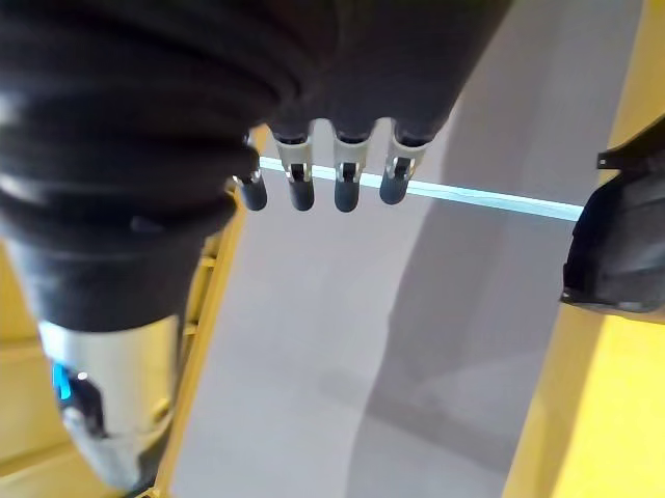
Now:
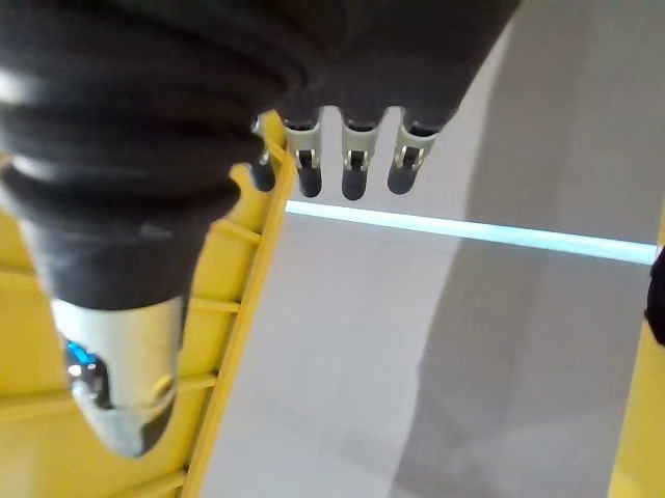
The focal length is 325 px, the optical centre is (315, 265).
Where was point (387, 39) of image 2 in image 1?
on the gripper
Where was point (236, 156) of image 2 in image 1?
on the gripper
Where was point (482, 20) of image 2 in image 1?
on the gripper
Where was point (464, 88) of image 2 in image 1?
on the gripper
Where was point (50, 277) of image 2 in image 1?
on the gripper
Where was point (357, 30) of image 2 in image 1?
on the gripper
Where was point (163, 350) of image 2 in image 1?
on the gripper
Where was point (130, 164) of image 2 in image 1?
on the gripper
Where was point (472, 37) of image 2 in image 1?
on the gripper
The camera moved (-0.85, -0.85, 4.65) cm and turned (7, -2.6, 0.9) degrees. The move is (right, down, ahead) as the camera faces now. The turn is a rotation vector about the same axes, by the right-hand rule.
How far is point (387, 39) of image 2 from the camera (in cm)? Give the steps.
Same point in image 1: it moves with the camera, so can't triangulate
Depth: about 7.7 cm
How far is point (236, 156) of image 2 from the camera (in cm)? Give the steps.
Same point in image 1: it moves with the camera, so can't triangulate
Depth: about 6.7 cm
